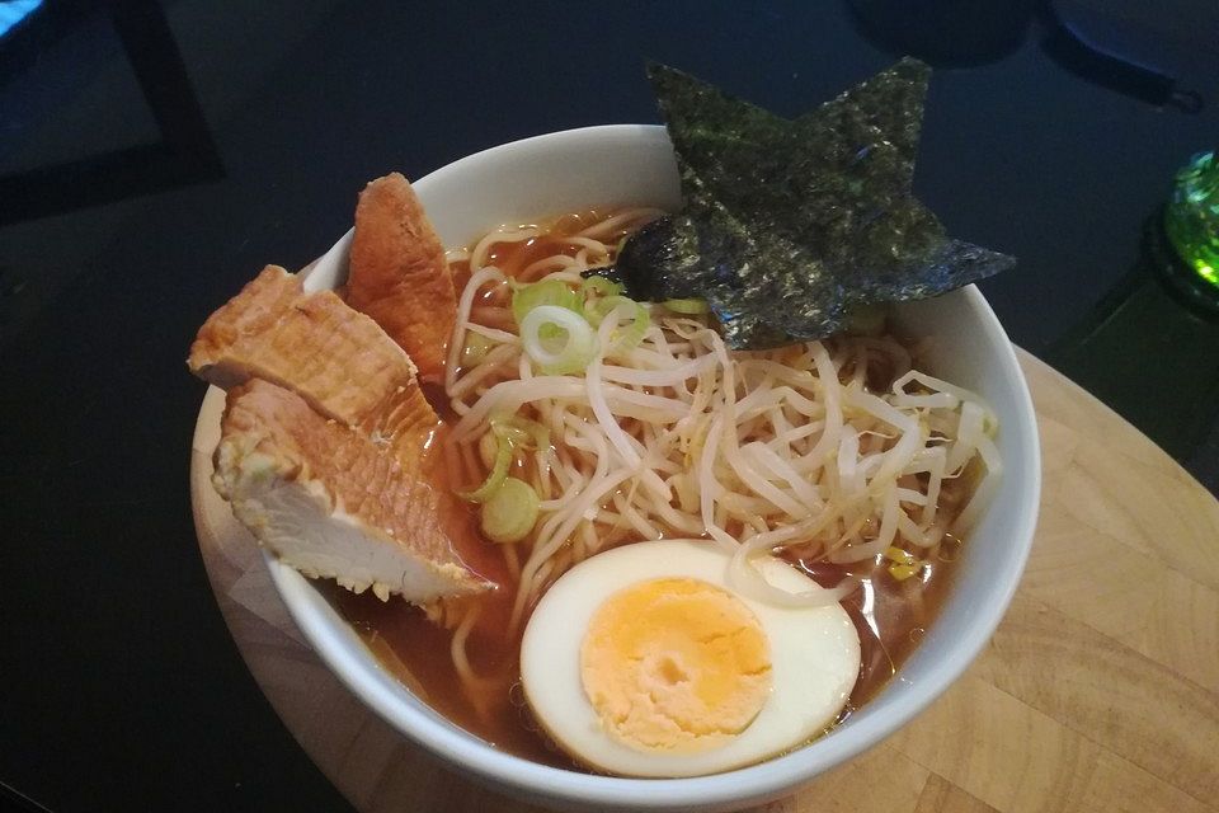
### How far apart, point to point, are the pork loin slice located at (334, 498) and the sliced green onion located at (558, 339)? Reply in plain English.
0.069 m

### Measure the halved boiled egg located at (681, 663) to the toasted seaweed located at (798, 211), straight line. Reply in plain English.
I'd say 0.094 m.

### Work out how far the pork loin slice located at (334, 498) is from the camera's viewpoint. Reply in plain English.
0.221 m or so.

### Depth of the sliced green onion located at (558, 339) from the viewer? Reply in plain English.
Close to 0.274 m.

### Pixel (712, 183) vs the halved boiled egg located at (681, 663): is the first one nearer the camera? Write 1 for yes and 0 for no.
0

